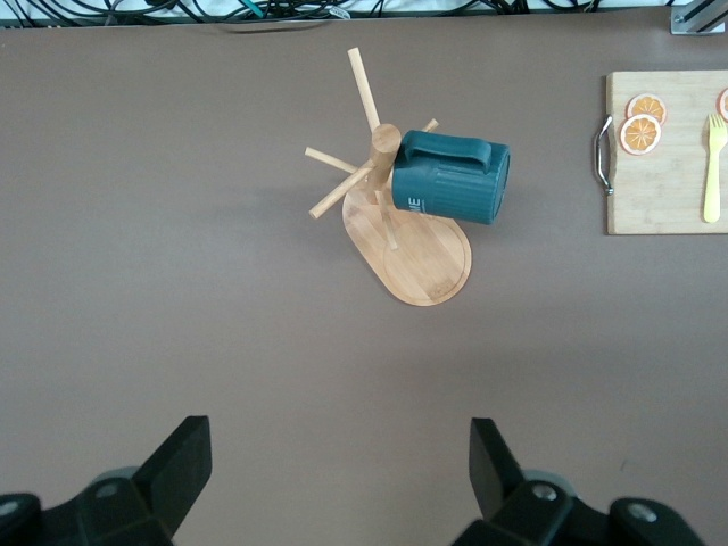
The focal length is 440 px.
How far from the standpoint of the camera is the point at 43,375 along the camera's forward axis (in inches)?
25.13

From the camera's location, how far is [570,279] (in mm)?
660

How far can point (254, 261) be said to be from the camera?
0.646 metres

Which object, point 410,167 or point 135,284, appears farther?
point 135,284

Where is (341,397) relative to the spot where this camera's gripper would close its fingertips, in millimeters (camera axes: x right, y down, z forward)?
(-28, 115, 489)

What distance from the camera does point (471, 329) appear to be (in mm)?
657

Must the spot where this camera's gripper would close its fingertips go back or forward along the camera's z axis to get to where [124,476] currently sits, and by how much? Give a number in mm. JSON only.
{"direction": "back", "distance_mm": 51}

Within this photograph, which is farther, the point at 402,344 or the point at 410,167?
the point at 402,344

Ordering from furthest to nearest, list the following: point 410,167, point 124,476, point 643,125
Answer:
1. point 643,125
2. point 410,167
3. point 124,476

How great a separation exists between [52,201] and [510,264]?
2.221 feet

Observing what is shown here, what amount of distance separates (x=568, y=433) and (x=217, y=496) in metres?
0.534

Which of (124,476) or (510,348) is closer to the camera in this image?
(124,476)

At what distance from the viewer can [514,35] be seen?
653 millimetres

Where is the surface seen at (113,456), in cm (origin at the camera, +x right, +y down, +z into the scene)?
(-37.5, 26.4, 64.4)

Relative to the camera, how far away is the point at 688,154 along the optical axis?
64.6cm

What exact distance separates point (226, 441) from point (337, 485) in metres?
0.176

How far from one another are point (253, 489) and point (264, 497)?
0.021 meters

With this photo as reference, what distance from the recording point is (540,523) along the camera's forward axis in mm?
93

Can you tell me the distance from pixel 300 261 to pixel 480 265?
10.47 inches

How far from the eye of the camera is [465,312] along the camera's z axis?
0.656 m

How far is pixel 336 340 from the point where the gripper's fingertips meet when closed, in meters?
0.489

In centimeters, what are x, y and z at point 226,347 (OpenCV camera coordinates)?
(-20.6, 10.2, 64.7)

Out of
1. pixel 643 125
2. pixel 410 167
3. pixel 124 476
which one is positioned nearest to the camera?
pixel 124 476

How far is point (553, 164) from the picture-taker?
25.87 inches

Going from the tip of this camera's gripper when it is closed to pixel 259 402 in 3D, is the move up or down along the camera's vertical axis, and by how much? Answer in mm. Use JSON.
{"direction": "down", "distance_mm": 121}

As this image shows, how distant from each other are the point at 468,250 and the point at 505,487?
1.809ft

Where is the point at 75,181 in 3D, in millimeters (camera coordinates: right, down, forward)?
(-425, -141, 637)
